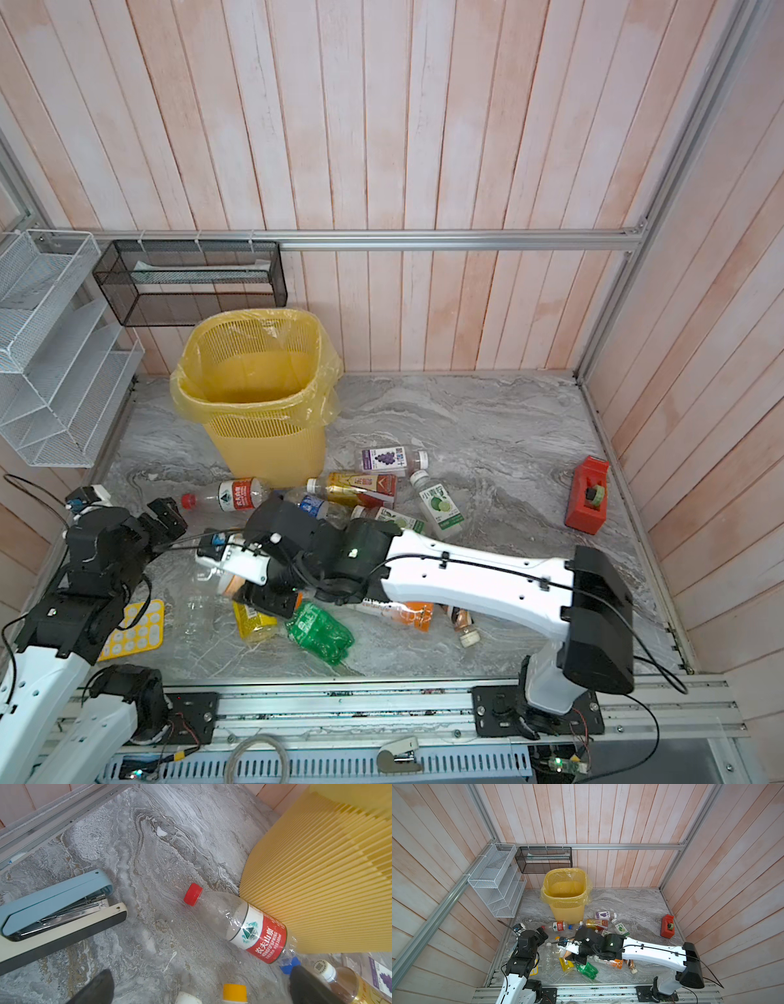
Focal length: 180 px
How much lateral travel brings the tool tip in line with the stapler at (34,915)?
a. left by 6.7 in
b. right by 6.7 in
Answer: a. left by 6.7 in
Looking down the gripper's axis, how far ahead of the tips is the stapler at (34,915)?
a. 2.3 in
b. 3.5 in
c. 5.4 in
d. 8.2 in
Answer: b. 3.5 in
